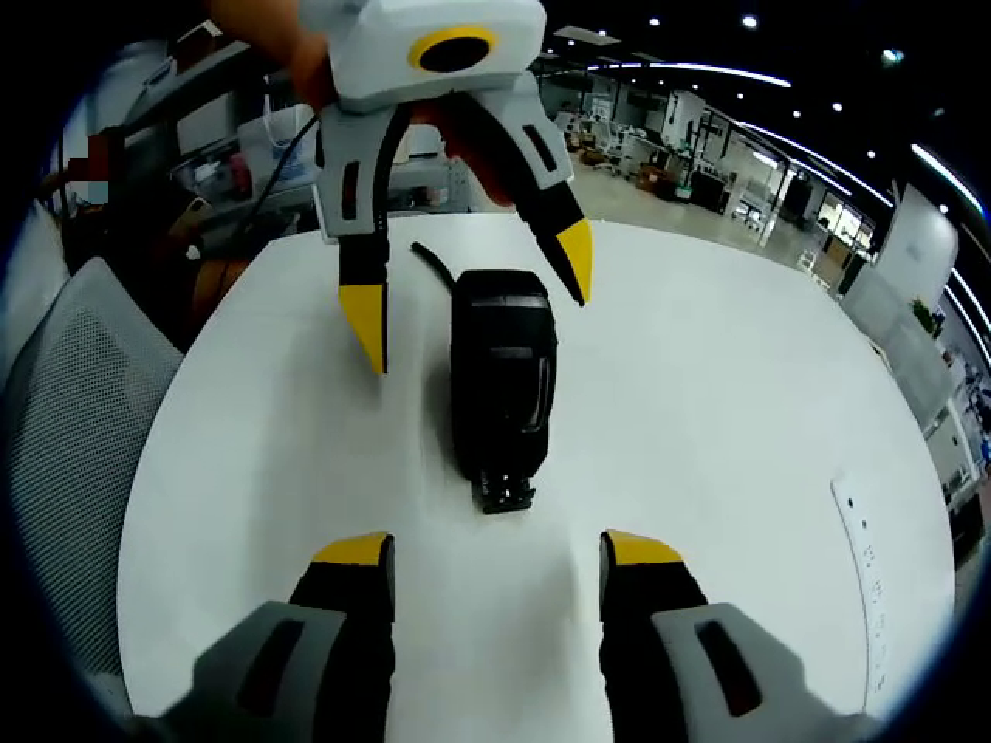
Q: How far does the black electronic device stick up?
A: 8.4 cm.
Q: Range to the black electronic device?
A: 12.3 cm.
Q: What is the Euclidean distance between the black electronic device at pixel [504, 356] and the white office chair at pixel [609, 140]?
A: 550.8 cm.
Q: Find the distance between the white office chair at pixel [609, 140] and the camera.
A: 385.8 cm.
